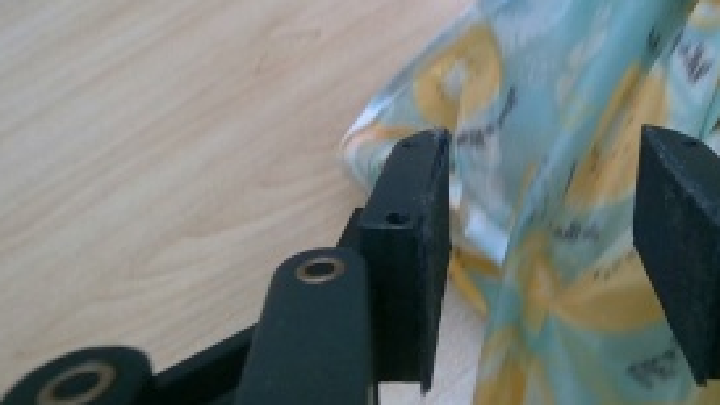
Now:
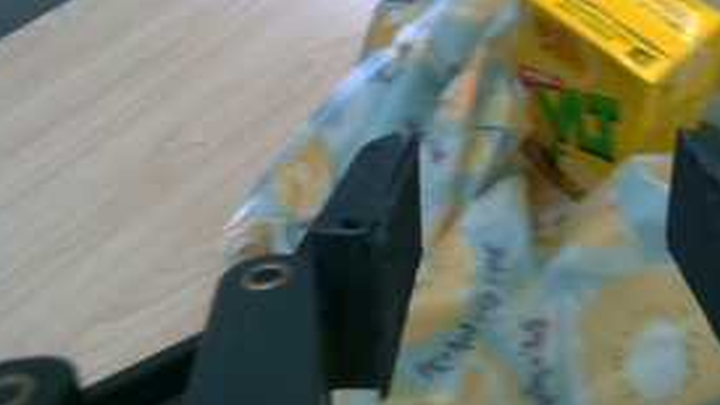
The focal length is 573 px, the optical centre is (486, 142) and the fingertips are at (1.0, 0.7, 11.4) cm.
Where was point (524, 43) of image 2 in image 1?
out of view
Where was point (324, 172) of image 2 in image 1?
[491, 73]
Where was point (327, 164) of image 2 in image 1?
[496, 63]
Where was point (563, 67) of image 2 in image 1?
out of view
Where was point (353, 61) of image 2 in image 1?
out of view
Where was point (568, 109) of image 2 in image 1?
out of view
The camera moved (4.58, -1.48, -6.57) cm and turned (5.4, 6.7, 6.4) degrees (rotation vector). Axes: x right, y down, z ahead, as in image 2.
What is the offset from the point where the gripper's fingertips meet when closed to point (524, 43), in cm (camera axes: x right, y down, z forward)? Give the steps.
In image 1: out of view, so can't triangulate
Estimated depth ≈ 21.7 cm
Right of the camera = (x - centre x) · depth / focal length = (524 - 486) · 21.7 / 573 = 1.4 cm
Down from the camera = (y - centre y) · depth / focal length = (43 - 142) · 21.7 / 573 = -3.7 cm
From the fingertips = (right, down, depth) - fingertips = (1.4, -3.7, 21.7) - (1.0, 0.7, 11.4) = (0.4, -4.4, 10.3) cm
Would closing now pinch that exact spot? no
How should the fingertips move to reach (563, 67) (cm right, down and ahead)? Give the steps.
In image 1: out of view, so can't triangulate
Estimated depth ≈ 20.6 cm
Right of the camera = (x - centre x) · depth / focal length = (563 - 486) · 20.6 / 573 = 2.8 cm
Down from the camera = (y - centre y) · depth / focal length = (67 - 142) · 20.6 / 573 = -2.7 cm
From the fingertips = (right, down, depth) - fingertips = (2.8, -2.7, 20.6) - (1.0, 0.7, 11.4) = (1.8, -3.4, 9.2) cm
Would closing now pinch that exact spot? no
